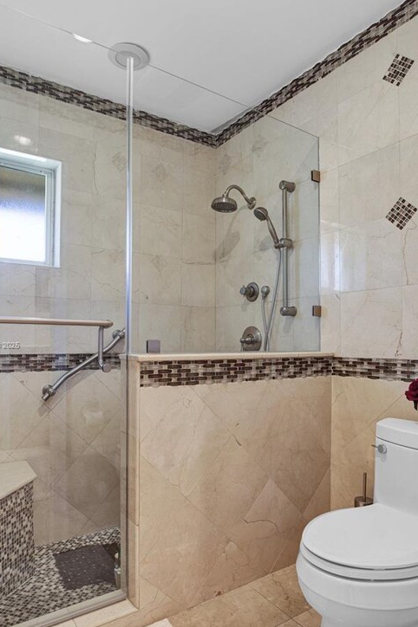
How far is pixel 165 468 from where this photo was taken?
5.13 feet

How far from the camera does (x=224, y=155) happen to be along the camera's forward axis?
7.24 feet

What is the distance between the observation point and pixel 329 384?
217cm

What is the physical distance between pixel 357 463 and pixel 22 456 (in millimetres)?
1549

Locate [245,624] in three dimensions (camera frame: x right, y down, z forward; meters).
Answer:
(0.14, 1.20, 1.51)

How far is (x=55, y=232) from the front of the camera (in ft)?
5.67

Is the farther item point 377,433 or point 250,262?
point 250,262

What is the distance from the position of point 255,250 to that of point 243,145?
22.2 inches

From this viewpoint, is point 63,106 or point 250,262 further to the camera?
point 250,262

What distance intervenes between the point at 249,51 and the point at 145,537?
7.77ft

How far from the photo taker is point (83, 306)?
1.72m

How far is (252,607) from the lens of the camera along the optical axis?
1.62 meters

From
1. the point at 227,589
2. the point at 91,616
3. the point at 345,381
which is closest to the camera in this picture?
the point at 91,616

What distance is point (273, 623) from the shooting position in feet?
5.02

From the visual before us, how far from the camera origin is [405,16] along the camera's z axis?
6.59 ft

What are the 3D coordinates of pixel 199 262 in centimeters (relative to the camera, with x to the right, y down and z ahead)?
(-5, -24, 206)

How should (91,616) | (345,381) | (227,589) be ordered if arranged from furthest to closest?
(345,381), (227,589), (91,616)

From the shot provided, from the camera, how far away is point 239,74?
8.05 feet

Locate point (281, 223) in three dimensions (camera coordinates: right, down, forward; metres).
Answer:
(0.38, -0.47, 2.29)

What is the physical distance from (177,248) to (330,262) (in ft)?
2.72

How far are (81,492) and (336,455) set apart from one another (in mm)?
1281

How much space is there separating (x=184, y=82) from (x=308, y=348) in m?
1.42

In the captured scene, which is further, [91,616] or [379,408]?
[379,408]
